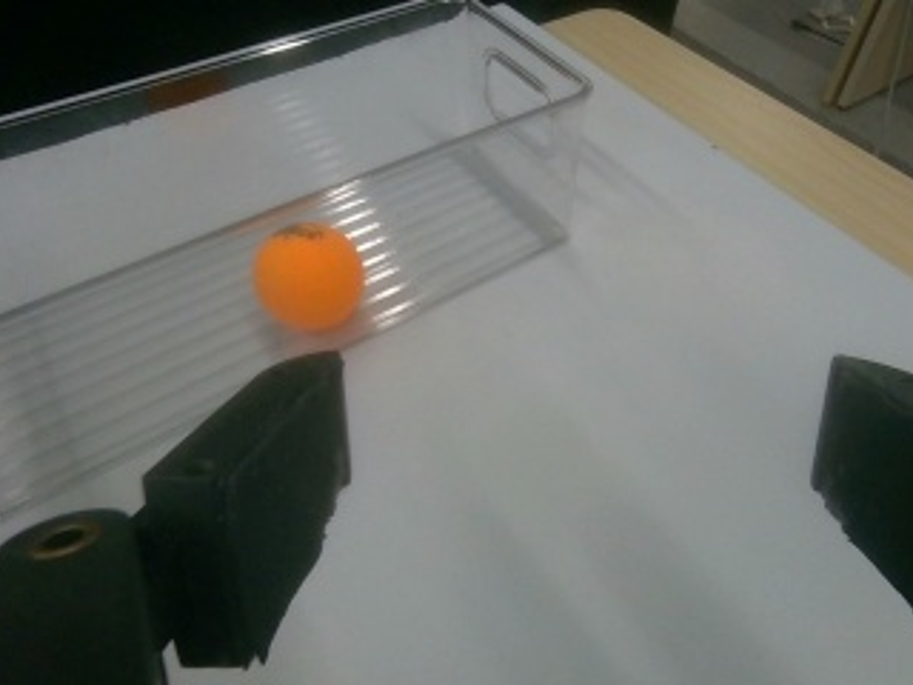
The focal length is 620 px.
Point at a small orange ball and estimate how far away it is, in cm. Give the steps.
Position in the image: (309, 272)
Edges: (257, 295), (360, 260)
Apparent size = √((360 - 257)² + (295 - 260)²) = 109 px
Physical size ≈ 3.9 cm
Distance = focal length · physical size / apparent size = 620 · 3.9 / 109 = 22.2 cm
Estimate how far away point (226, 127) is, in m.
0.33
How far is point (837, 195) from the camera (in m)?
0.34
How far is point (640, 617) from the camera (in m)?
0.18
